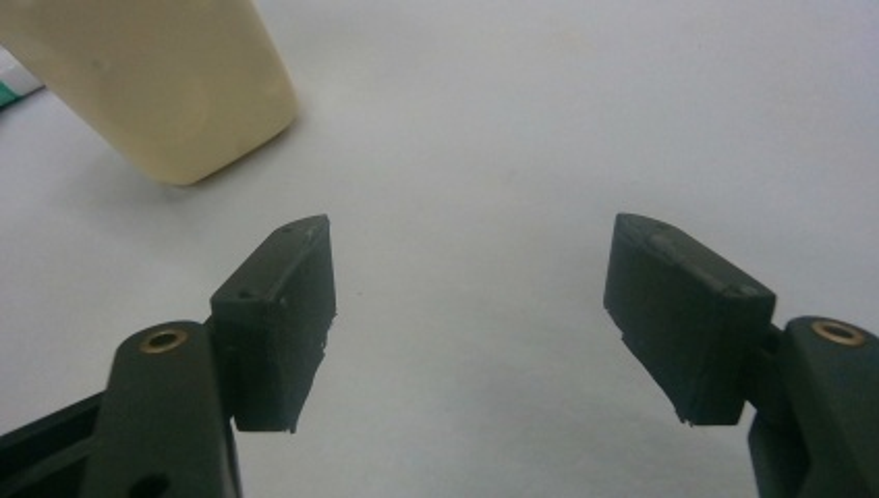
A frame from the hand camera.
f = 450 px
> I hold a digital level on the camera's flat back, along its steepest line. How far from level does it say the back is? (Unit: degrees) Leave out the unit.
33
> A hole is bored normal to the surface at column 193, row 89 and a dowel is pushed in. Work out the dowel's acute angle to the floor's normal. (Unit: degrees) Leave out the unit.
90
